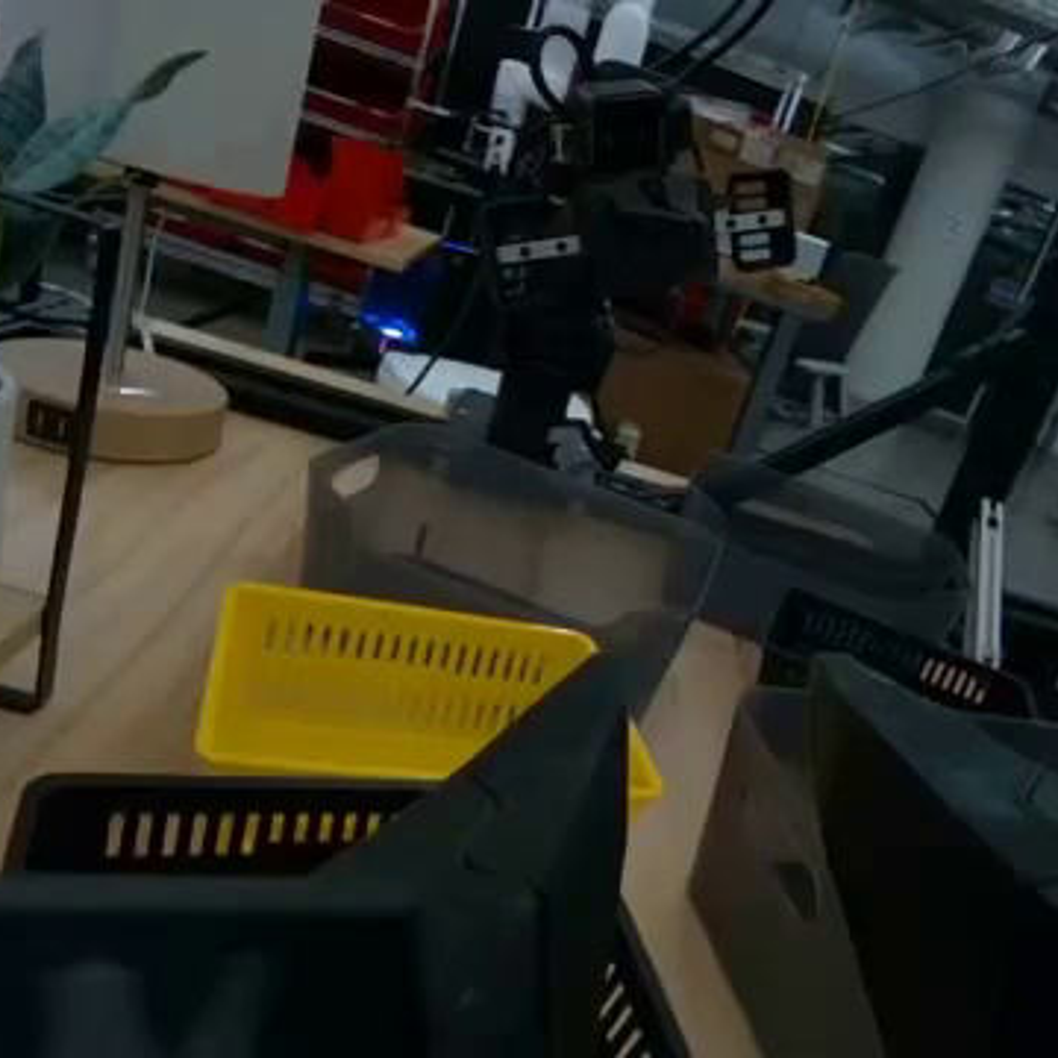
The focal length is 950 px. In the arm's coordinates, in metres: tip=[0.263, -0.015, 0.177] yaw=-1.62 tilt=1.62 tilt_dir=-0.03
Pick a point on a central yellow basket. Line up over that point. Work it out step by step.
Central yellow basket: pixel (389, 683)
Where the gripper would land: below the image
Gap right in the image ≈ -0.071 m
Gap up in the image ≈ 0.266 m
Image right, in the arm's axes = (cos(yaw), sin(yaw)) = (cos(-1.62), sin(-1.62)) = (-0.049, -0.999)
Image up, in the arm's axes = (-sin(yaw), cos(yaw)) = (0.999, -0.049)
Move = gap right × image right + gap up × image up = -0.071 × (-0.049, -0.999) + 0.266 × (0.999, -0.049) = (0.269, 0.058) m
Goal = tip + move = (0.263, -0.015) + (0.269, 0.058) = (0.532, 0.043) m
Distance to move = √(0.269² + 0.058²) = 0.275 m
Lined up already (within 0.02 m)? 0.275 ≥ 0.02, so no
